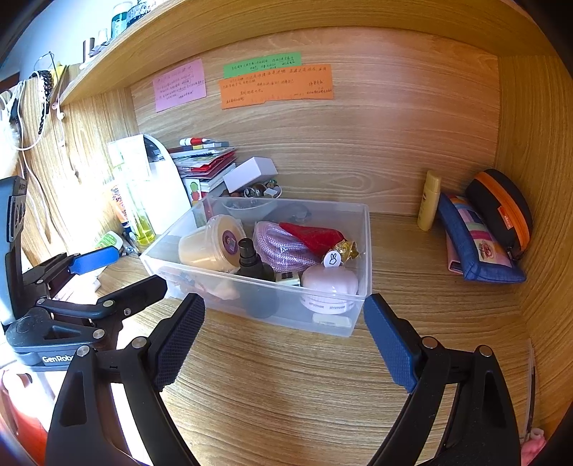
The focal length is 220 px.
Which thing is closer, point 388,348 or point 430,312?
point 388,348

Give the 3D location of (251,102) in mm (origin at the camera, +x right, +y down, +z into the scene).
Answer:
(-57, -246, 344)

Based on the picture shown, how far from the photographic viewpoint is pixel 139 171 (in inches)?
11.62

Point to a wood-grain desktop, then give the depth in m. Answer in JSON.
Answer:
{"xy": [286, 386], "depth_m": 0.173}

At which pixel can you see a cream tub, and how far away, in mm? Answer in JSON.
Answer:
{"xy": [210, 244], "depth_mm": 225}

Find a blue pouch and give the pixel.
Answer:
(476,247)

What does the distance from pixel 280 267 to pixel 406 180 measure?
282 mm

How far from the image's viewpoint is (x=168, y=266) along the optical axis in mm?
220

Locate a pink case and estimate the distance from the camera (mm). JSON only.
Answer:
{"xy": [331, 280], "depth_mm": 210}

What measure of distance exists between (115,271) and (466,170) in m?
0.68

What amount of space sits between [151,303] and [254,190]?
11.14 inches

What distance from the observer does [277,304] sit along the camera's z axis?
203 mm

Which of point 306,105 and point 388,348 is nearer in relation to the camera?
point 388,348

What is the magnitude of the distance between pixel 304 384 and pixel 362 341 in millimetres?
74

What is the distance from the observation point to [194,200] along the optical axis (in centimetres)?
36.6

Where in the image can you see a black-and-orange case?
(501, 212)

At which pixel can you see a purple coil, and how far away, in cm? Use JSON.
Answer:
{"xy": [282, 247], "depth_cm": 25.2}

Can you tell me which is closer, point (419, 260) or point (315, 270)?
point (315, 270)

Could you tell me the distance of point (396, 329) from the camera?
0.08 meters

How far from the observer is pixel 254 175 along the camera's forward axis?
1.148 ft

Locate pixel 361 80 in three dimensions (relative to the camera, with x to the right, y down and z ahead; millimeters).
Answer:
(125, -253, 273)

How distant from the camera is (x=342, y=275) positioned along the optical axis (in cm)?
21.3

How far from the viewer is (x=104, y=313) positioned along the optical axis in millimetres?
84
